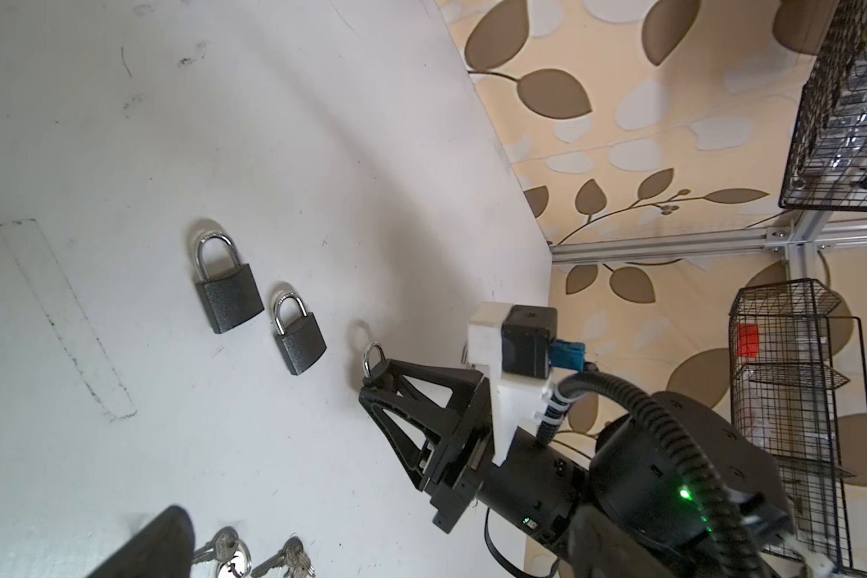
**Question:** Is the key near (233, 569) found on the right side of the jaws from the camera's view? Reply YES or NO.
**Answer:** NO

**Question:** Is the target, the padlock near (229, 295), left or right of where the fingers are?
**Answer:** left

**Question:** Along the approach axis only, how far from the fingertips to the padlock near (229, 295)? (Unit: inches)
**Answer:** 5.2 in

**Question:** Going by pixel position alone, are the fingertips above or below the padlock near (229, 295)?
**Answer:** below

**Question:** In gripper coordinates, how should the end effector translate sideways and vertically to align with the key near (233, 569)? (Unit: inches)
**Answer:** 3.5 in left / 5.4 in down

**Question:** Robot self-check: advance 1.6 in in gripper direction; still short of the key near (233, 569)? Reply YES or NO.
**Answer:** YES

